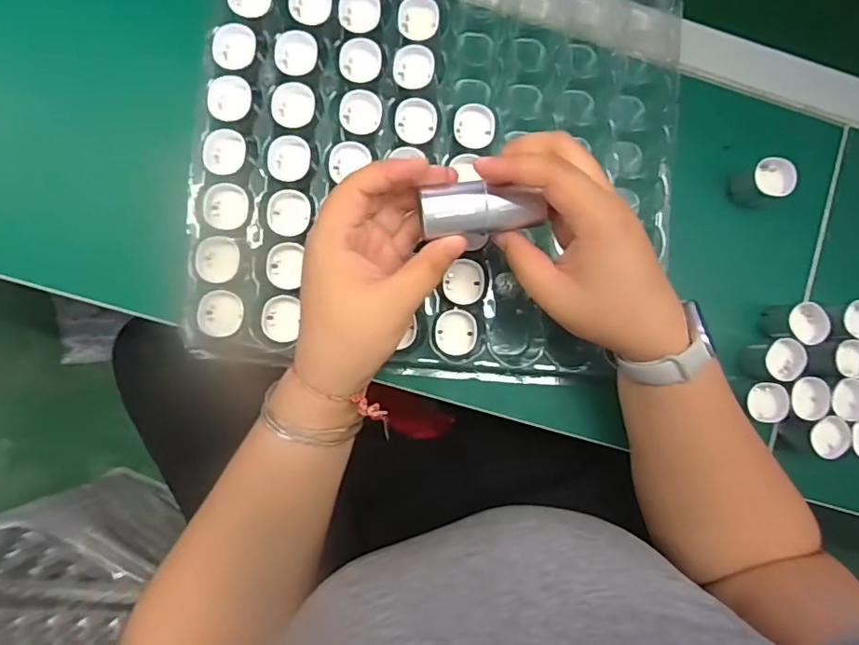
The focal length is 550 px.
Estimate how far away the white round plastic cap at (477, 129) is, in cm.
39.7
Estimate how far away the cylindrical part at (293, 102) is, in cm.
37.8
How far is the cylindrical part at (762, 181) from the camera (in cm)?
41.6
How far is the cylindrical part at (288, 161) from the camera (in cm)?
37.6
